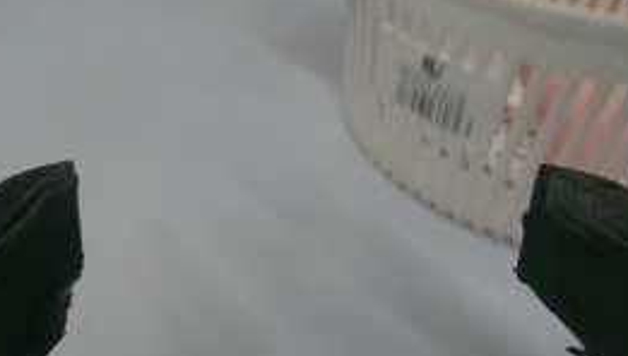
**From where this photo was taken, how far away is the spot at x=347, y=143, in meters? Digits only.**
0.254

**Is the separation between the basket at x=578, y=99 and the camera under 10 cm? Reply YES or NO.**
NO

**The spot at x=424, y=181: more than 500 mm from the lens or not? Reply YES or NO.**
NO

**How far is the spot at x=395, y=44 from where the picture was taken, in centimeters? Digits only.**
18.5

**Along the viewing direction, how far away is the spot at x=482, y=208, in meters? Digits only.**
0.205

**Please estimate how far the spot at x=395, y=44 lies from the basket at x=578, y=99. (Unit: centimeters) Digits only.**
5.8

